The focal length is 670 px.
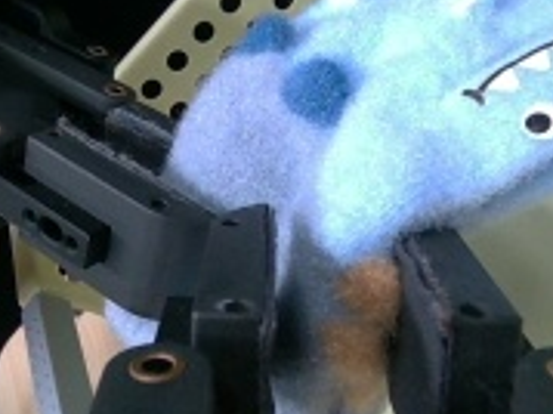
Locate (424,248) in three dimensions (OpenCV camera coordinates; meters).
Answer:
(0.019, 0.005, 0.087)

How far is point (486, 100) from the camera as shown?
0.089 meters

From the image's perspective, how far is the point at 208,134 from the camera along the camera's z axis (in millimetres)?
127

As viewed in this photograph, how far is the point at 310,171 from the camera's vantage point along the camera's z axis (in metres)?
0.101

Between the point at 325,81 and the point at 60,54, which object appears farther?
the point at 60,54

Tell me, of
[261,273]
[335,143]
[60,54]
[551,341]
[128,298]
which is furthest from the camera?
[551,341]

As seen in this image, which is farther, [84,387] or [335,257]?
[84,387]

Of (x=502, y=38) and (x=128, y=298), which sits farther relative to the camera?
(x=128, y=298)

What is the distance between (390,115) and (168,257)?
0.046 meters

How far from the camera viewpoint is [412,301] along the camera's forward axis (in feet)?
0.274

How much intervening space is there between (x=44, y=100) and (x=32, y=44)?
0.015 metres

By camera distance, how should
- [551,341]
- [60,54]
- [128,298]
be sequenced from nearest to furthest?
1. [128,298]
2. [60,54]
3. [551,341]

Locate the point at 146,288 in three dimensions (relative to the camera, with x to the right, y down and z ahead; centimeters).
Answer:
(-2.3, 1.4, 11.8)

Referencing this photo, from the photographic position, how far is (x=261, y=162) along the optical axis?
0.405 feet

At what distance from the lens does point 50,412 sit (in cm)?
19.4

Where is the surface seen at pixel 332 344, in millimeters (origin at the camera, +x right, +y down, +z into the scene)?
(7, 19, 91)

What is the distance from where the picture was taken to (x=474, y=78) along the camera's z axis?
0.301 ft

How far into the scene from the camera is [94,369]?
31.1cm

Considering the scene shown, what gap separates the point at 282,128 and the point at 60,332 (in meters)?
0.128

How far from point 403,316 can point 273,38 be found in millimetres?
60

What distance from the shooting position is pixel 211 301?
0.073m

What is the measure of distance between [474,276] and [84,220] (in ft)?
0.227

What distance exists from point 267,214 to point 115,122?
62 mm
